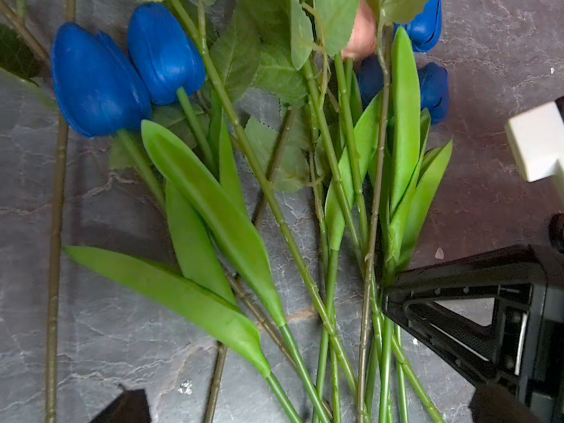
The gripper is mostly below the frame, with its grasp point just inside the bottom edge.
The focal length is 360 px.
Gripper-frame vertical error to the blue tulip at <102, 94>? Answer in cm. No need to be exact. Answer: Up 6 cm.
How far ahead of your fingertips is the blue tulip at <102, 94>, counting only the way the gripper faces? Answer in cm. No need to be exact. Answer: ~9 cm.
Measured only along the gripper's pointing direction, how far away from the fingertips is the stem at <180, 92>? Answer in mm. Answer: ~121 mm.
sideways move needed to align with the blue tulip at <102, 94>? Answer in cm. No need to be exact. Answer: Left 9 cm.
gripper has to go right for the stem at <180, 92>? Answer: No.
